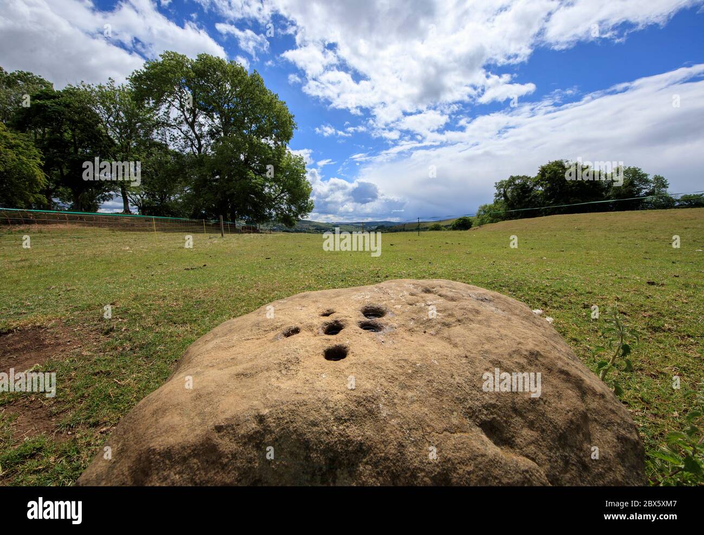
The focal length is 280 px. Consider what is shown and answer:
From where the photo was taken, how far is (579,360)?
10.8 feet

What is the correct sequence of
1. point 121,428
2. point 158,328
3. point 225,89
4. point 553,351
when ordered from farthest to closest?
1. point 225,89
2. point 158,328
3. point 553,351
4. point 121,428

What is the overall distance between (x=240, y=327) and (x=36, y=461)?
2390 mm

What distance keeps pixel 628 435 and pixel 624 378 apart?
8.41 feet

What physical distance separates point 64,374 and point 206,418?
4.38 metres

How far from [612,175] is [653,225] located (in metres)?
43.2

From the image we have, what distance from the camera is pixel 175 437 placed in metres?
1.83

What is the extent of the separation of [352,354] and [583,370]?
2.56m

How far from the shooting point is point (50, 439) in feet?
10.7

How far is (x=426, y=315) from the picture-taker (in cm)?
350

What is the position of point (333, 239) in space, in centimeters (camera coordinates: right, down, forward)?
(-154, -237, 2373)

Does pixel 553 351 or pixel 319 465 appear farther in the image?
pixel 553 351

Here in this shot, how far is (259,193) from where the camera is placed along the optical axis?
38281 mm

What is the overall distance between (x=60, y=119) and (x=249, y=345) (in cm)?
5174

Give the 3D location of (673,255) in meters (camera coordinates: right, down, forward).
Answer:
(13.79, -0.50, 12.00)

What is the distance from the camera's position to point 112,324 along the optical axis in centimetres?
610

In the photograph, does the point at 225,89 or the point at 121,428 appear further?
the point at 225,89

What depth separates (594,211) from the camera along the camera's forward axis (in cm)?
4378

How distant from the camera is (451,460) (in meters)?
1.84

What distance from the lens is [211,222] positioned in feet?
116

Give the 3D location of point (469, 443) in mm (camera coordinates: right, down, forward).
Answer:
(814, 1220, 1941)
